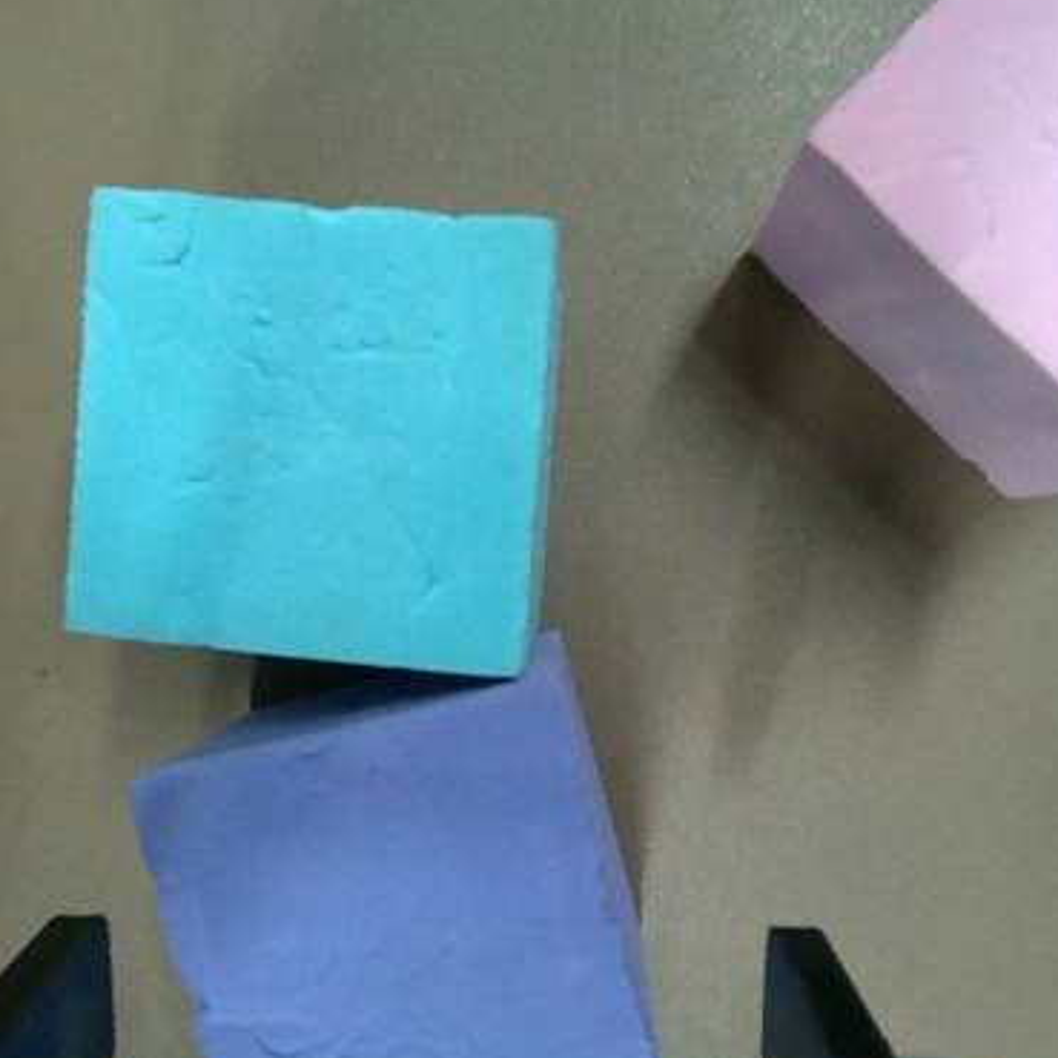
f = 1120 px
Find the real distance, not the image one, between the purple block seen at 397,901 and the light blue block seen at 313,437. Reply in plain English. The purple block seen at 397,901 and the light blue block seen at 313,437 sit about 6.2 centimeters from each other.
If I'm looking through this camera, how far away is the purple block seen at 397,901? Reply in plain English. In camera coordinates, the purple block seen at 397,901 has a depth of 14.6 centimeters.
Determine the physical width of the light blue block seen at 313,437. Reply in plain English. A grasp on the light blue block seen at 313,437 requires a jaw opening of about 6.1 centimeters.
